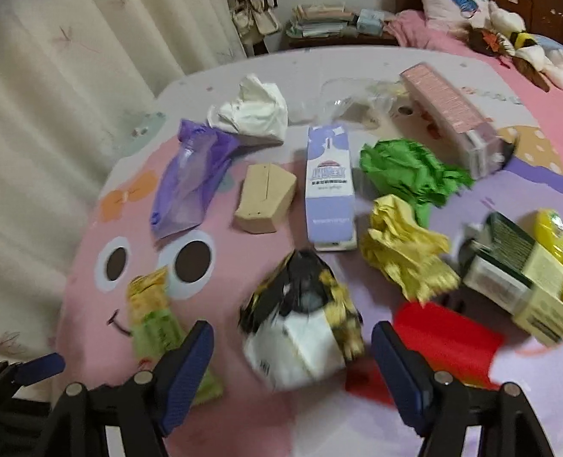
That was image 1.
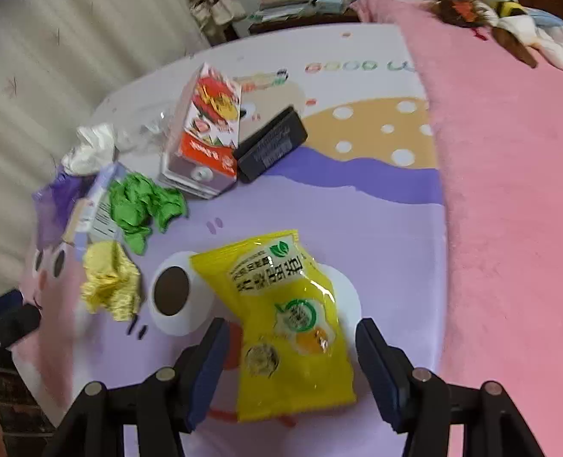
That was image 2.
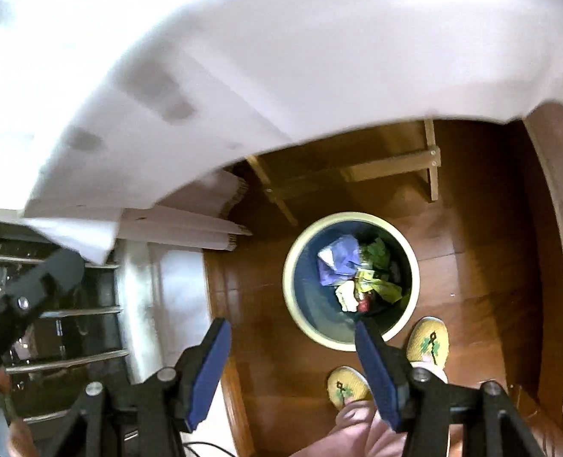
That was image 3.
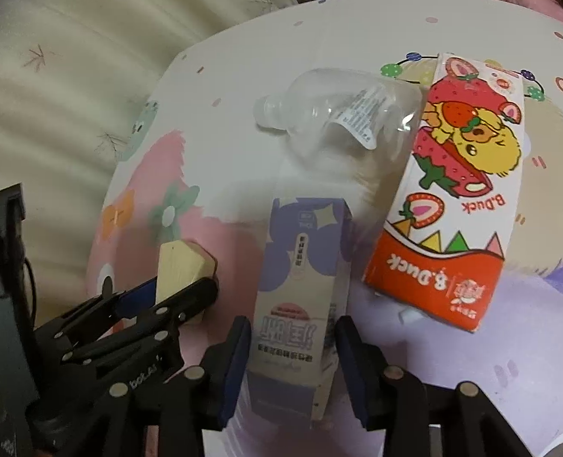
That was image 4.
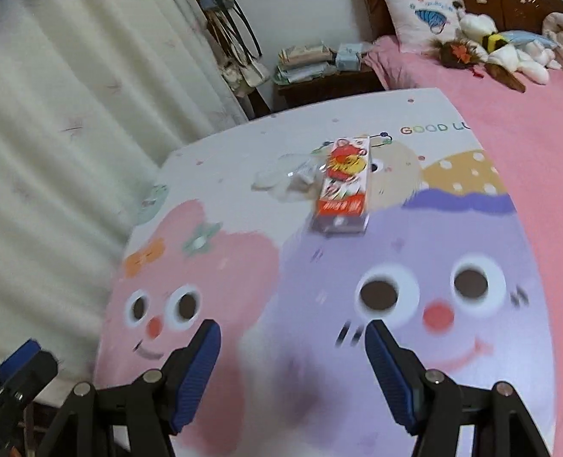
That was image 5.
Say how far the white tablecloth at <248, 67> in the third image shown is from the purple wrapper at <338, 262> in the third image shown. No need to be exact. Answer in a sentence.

The white tablecloth at <248, 67> in the third image shown and the purple wrapper at <338, 262> in the third image shown sit about 467 millimeters from each other.

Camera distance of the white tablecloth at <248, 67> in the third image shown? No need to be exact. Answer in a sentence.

The white tablecloth at <248, 67> in the third image shown has a depth from the camera of 114 millimeters.

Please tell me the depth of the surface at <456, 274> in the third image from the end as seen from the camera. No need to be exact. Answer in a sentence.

From where the picture was taken, the surface at <456, 274> in the third image from the end is about 539 millimeters away.

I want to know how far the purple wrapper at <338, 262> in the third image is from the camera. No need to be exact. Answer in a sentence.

The purple wrapper at <338, 262> in the third image sits 535 millimeters from the camera.

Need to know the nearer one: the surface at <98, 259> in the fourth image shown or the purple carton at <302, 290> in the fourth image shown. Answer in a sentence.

The nearer to the camera, of the surface at <98, 259> in the fourth image shown and the purple carton at <302, 290> in the fourth image shown, is the purple carton at <302, 290> in the fourth image shown.

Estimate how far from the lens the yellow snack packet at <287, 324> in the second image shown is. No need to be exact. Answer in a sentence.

The distance between the lens and the yellow snack packet at <287, 324> in the second image shown is 133 millimeters.

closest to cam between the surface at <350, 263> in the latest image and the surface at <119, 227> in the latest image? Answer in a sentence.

Of the two, the surface at <350, 263> in the latest image and the surface at <119, 227> in the latest image, the one nearest the camera is the surface at <350, 263> in the latest image.

